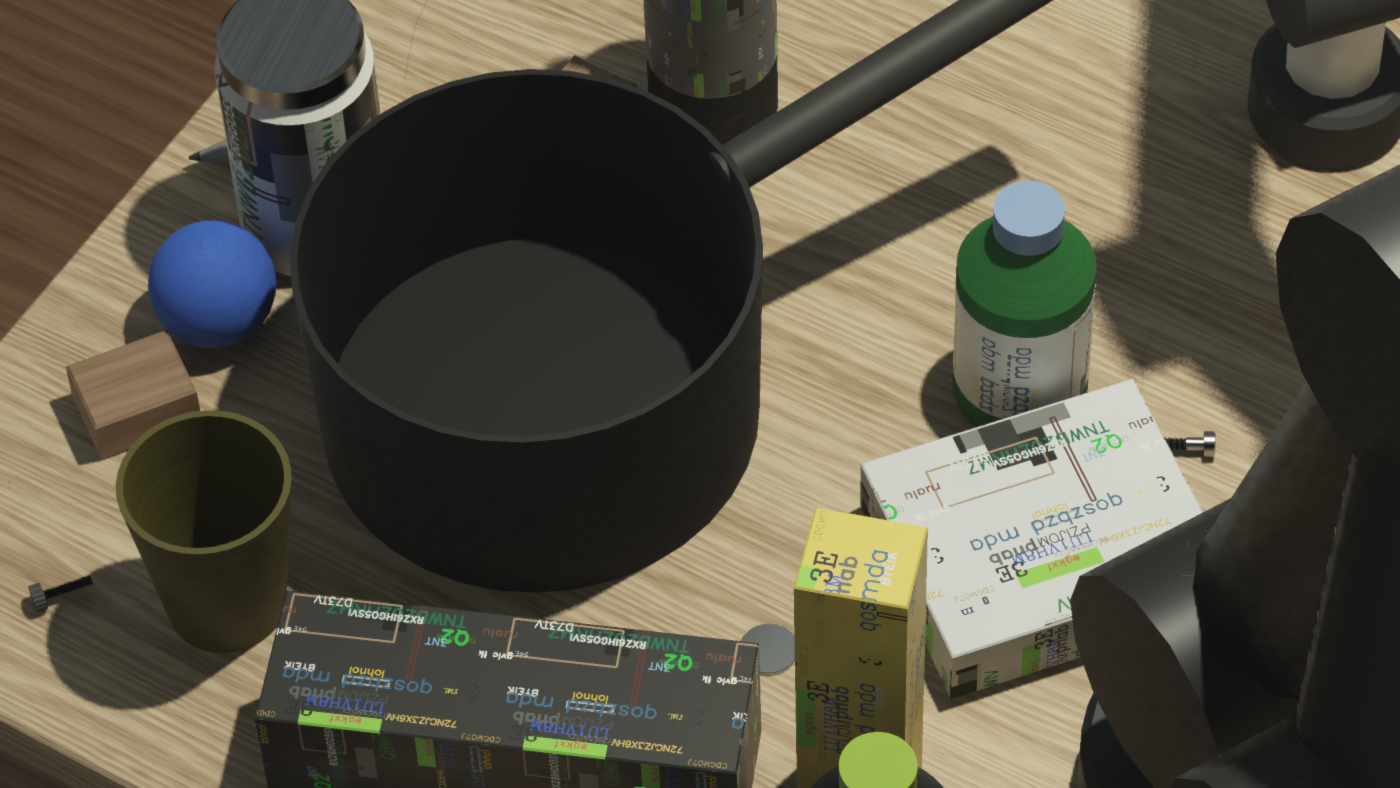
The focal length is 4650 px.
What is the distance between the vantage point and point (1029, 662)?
196.2 centimetres

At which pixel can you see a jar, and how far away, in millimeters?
(289, 104), 2003 millimeters

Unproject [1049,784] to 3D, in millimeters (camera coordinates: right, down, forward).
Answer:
(145, 163, 1937)

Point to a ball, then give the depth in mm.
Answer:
[212, 284], 2040 mm

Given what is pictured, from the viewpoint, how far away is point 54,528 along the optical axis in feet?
6.650

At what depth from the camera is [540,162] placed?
2069mm

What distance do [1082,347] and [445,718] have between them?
332 mm

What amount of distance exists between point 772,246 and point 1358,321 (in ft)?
2.105

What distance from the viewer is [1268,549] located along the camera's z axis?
5.542 feet

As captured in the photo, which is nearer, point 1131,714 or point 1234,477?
point 1131,714

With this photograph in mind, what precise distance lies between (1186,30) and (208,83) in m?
1.084

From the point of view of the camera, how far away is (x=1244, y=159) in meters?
2.132

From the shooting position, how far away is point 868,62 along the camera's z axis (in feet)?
6.577

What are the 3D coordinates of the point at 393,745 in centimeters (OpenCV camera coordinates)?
(-12.4, 14.2, 188.5)

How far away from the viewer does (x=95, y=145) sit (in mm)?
3080

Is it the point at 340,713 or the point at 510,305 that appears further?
the point at 510,305

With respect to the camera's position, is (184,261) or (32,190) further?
(32,190)

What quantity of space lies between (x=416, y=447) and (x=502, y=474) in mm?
37

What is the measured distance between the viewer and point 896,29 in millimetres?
2184
